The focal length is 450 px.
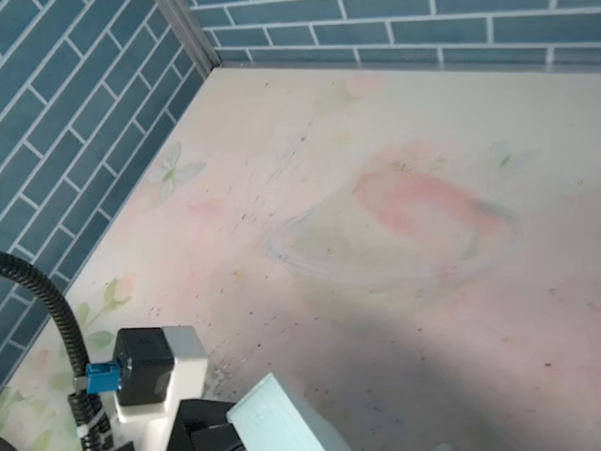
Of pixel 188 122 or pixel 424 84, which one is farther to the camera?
pixel 188 122

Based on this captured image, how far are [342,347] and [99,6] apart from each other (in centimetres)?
61.3

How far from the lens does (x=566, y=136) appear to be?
1.676 feet

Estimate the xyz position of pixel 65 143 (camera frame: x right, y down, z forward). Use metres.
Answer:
(-0.380, -0.123, 0.685)

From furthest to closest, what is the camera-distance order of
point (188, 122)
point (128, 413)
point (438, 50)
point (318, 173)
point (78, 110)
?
point (188, 122), point (78, 110), point (438, 50), point (318, 173), point (128, 413)

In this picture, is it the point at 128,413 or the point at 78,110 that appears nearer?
the point at 128,413

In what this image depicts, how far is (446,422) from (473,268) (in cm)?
14.2

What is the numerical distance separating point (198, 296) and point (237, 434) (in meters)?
0.30

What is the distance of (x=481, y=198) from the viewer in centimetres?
50.6

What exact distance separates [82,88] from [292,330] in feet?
1.65

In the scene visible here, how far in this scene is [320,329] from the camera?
487 mm

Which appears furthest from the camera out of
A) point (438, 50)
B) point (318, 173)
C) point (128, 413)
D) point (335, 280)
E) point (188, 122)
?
point (188, 122)

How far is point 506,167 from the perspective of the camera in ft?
1.69

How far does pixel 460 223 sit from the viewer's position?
0.50m

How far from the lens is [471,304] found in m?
0.45

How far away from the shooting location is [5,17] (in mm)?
581

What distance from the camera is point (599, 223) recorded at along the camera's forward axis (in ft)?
1.48

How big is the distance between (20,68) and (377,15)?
50.7 cm

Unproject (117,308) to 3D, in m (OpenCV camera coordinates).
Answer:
(-0.264, 0.114, 0.612)

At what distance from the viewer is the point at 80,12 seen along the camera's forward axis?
0.67 metres

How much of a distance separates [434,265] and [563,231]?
0.11m

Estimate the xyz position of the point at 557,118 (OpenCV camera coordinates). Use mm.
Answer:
(263, -103, 527)
